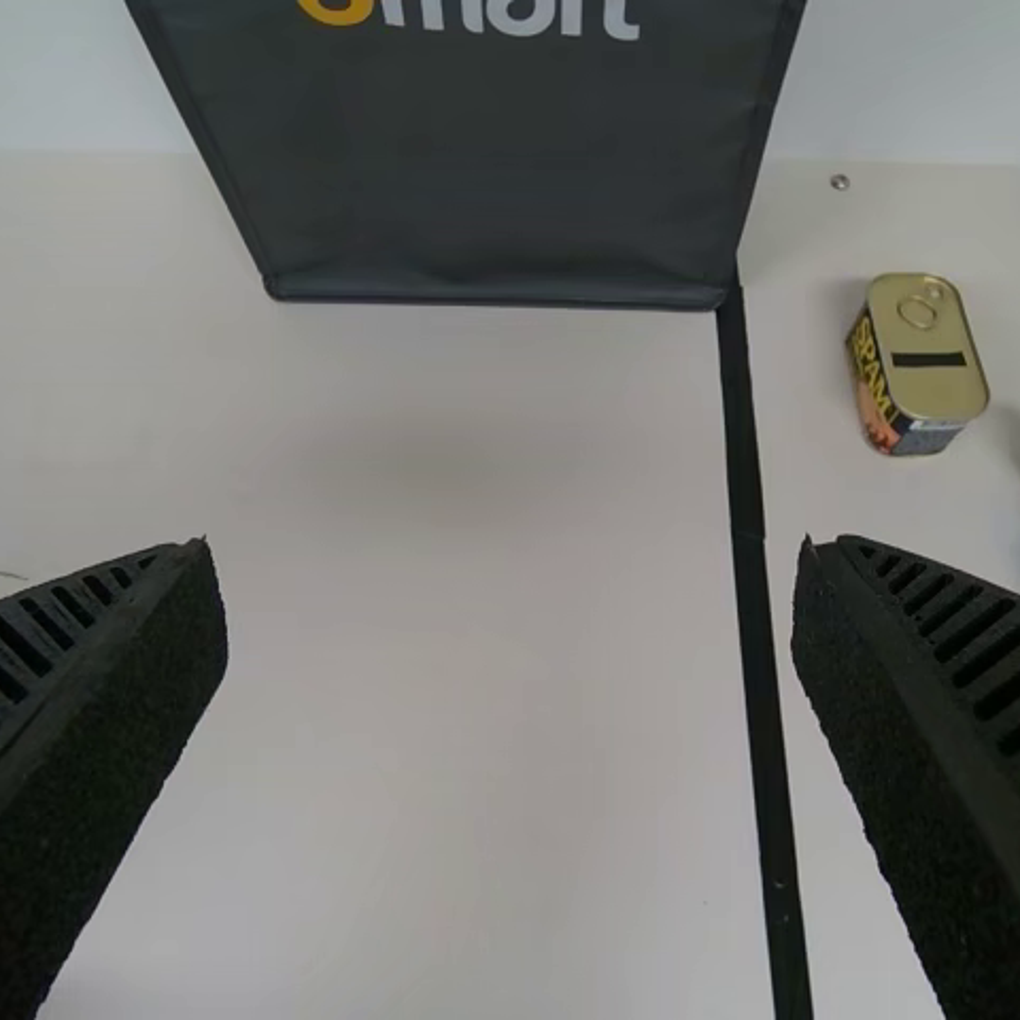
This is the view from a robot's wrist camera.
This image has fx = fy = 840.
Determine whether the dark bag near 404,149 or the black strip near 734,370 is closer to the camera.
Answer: That would be the dark bag.
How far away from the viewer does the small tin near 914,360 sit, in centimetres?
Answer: The camera is 47.0 centimetres from the small tin near 914,360.
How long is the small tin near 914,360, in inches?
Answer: I'd say 4.2 inches.
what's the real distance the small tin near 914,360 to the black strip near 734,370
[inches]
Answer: Approximately 4.2 inches.
